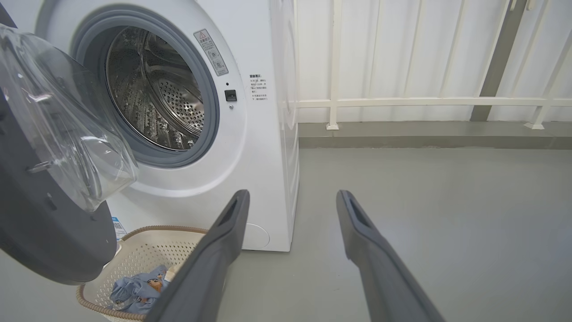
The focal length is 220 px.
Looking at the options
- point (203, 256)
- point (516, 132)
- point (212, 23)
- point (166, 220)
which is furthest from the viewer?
point (516, 132)

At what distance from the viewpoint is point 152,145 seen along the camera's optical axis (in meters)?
0.560

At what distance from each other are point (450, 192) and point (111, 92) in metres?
1.106

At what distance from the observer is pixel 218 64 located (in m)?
0.396

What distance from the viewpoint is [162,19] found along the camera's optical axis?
1.220 feet

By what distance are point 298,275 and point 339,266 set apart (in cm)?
11.2

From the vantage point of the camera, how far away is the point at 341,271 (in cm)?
56.7

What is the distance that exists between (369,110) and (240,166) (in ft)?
3.387

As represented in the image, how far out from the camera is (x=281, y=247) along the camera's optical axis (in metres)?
0.596

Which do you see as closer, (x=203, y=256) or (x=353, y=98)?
(x=203, y=256)

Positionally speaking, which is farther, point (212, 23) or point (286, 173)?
point (286, 173)

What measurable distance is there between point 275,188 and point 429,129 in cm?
104.6

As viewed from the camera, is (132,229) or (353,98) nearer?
(132,229)

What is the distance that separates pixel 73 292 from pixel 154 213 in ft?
0.973

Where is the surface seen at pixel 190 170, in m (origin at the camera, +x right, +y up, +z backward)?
(-0.225, -0.027, -0.531)

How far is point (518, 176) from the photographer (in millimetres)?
837

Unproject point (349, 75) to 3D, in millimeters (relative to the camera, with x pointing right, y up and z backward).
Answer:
(348, 440, -1154)

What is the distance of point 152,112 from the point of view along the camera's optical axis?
0.662 m

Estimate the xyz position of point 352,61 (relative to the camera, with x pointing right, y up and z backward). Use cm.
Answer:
(35.2, 49.9, -111.9)

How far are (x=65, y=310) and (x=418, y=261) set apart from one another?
0.912m

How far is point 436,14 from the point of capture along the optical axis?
3.159ft

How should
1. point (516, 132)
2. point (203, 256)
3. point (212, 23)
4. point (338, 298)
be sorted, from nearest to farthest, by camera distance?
point (203, 256), point (212, 23), point (338, 298), point (516, 132)

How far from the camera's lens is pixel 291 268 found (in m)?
0.587
